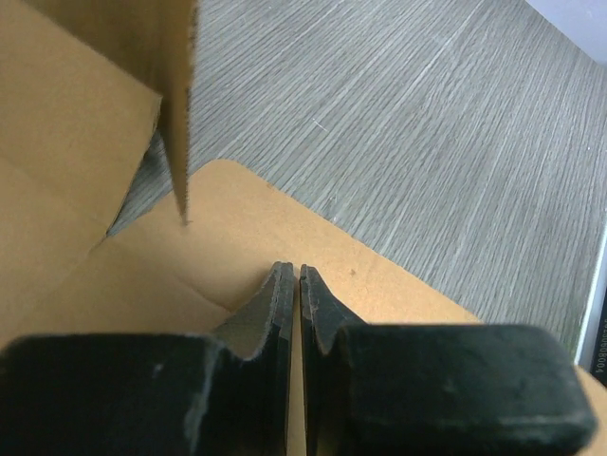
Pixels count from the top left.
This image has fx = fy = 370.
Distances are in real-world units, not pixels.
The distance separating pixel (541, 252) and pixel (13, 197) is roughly 25 centimeters.
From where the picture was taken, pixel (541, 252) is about 21 centimeters away.
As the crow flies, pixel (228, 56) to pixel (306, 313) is 15 centimeters.
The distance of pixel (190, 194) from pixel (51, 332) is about 7 centimeters.
